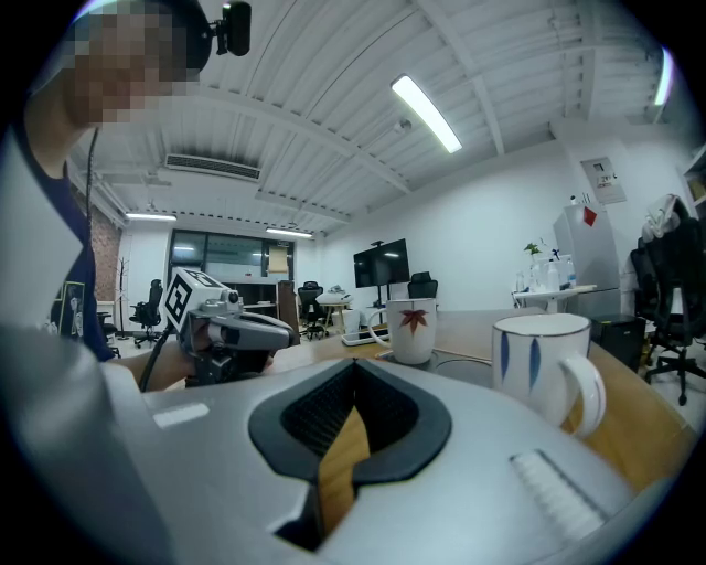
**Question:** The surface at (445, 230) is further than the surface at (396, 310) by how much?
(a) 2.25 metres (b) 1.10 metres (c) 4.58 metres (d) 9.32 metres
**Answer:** (a) 2.25 metres

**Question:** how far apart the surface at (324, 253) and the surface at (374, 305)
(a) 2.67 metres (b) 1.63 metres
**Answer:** (a) 2.67 metres

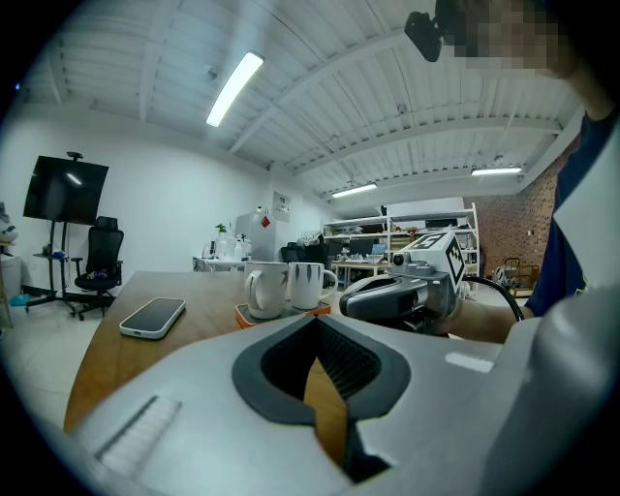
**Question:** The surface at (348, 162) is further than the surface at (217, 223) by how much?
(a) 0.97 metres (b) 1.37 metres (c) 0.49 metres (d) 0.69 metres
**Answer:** (d) 0.69 metres

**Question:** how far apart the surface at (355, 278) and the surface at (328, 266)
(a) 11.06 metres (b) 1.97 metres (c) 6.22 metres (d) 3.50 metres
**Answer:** (b) 1.97 metres

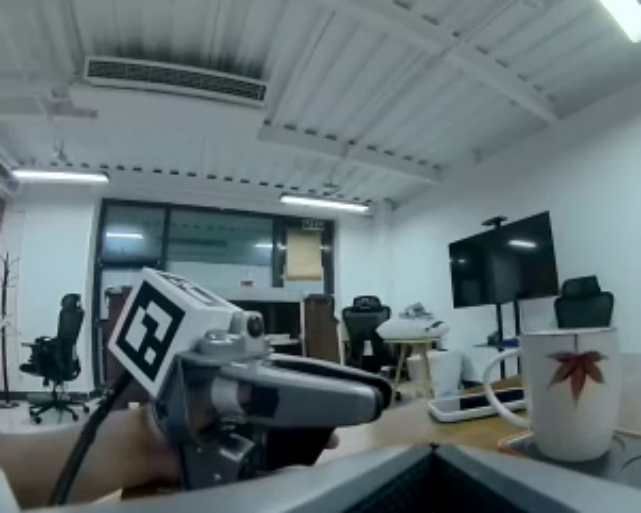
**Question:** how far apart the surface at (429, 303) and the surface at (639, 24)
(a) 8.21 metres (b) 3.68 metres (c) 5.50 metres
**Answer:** (b) 3.68 metres

